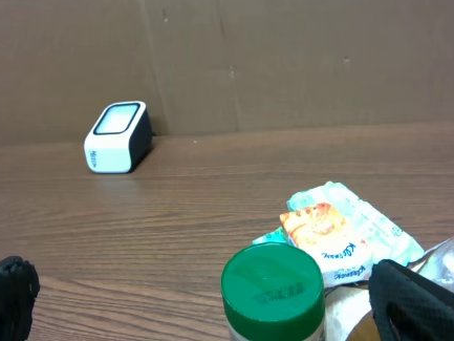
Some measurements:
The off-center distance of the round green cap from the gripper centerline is 39 mm to the right.
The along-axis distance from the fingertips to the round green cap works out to 93 mm.
